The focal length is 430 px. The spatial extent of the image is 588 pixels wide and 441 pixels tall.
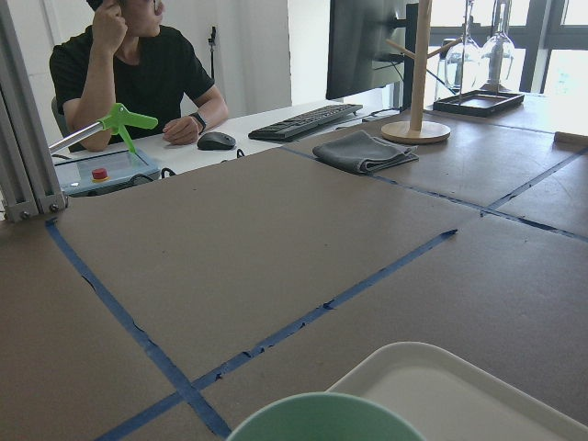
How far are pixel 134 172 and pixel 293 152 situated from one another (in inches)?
14.31

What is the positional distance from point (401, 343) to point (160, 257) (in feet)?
0.86

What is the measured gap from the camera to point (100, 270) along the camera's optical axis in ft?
1.38

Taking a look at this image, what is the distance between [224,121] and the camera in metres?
1.44

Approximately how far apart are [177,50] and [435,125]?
0.87 m

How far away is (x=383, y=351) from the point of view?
28.6 cm

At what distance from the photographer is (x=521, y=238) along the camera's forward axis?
1.463 feet

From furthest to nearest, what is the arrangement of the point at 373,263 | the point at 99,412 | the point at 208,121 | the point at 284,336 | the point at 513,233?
the point at 208,121 → the point at 513,233 → the point at 373,263 → the point at 284,336 → the point at 99,412

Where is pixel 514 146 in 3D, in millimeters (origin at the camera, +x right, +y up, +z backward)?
(381, 133, -741)

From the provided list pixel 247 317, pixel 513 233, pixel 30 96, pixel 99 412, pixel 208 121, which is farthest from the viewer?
pixel 208 121

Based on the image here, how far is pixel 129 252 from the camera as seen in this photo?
1.490ft

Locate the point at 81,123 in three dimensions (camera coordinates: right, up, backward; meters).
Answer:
(-0.563, 0.263, -1.128)

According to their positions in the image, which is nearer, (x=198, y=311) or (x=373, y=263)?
(x=198, y=311)

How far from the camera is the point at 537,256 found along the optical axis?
411 mm

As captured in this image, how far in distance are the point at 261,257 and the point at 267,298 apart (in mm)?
71

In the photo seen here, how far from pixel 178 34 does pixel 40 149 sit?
3.143 feet

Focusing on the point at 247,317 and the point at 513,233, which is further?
the point at 513,233

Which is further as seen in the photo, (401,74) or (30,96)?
(401,74)

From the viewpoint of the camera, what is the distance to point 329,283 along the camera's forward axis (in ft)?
1.26

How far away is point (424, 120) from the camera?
0.95 meters

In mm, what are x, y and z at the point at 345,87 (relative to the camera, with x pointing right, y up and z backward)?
(126, 331, -1046)

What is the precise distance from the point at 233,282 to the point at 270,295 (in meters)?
0.04

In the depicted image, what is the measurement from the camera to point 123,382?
28.9 centimetres
